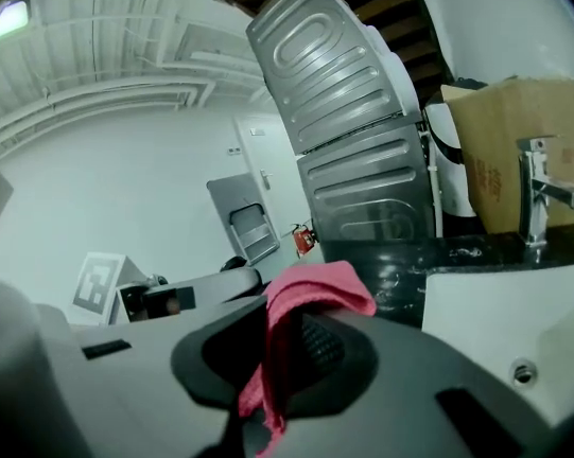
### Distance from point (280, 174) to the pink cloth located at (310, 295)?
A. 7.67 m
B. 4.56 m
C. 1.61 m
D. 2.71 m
D. 2.71 m

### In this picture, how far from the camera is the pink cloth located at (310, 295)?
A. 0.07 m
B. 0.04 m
A. 0.07 m

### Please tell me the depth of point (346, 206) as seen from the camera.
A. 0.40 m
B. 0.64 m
B. 0.64 m

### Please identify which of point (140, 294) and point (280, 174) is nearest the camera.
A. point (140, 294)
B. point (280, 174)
A. point (140, 294)

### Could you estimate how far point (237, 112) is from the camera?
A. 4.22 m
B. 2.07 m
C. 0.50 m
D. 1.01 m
B. 2.07 m

